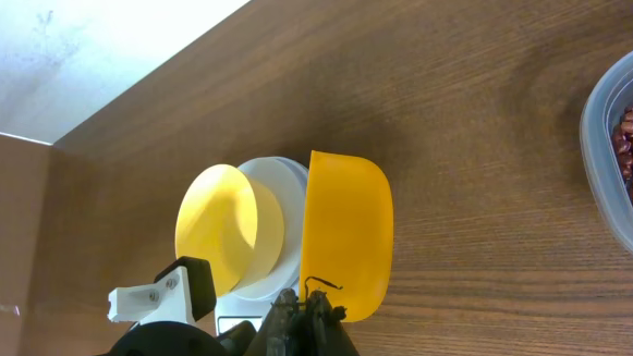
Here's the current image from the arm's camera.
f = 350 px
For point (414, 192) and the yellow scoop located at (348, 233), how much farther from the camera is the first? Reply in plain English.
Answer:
The camera's distance to point (414, 192) is greater than its distance to the yellow scoop located at (348, 233) by 18.9 cm.
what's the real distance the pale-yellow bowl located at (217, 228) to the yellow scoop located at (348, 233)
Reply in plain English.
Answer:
Going straight from the pale-yellow bowl located at (217, 228) to the yellow scoop located at (348, 233) covers 23.8 cm.
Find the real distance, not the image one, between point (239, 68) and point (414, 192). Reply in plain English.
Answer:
In the real scene, point (239, 68) and point (414, 192) are separated by 31.1 cm, point to point.
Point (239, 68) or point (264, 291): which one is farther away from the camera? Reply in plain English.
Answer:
Of the two, point (239, 68) and point (264, 291), the farther is point (239, 68).
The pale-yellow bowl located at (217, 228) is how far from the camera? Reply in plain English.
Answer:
The estimated depth of the pale-yellow bowl located at (217, 228) from the camera is 32.3 cm.
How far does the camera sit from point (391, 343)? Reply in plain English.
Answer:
The distance from the camera to point (391, 343) is 28.5 cm.
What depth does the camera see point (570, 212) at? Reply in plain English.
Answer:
The distance between the lens and point (570, 212) is 23.3 cm.
